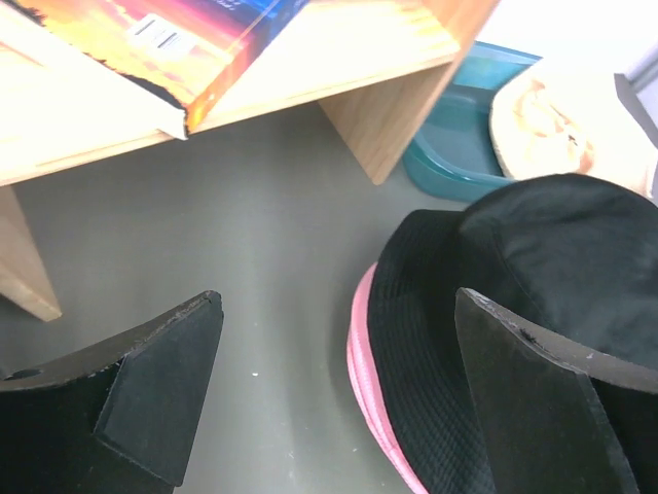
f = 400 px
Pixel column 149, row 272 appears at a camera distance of 16.0 inches.
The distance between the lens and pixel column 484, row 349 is 4.6 inches.
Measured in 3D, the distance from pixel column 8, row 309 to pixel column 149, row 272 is 4.8 inches.
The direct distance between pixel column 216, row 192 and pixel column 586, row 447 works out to 17.5 inches.
